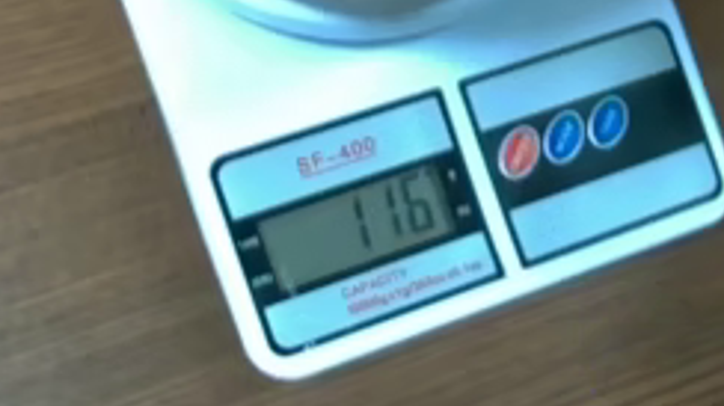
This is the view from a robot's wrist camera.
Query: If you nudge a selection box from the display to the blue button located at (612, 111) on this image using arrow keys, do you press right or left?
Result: Right.
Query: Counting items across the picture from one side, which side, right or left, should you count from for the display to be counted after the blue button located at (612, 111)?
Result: Right.
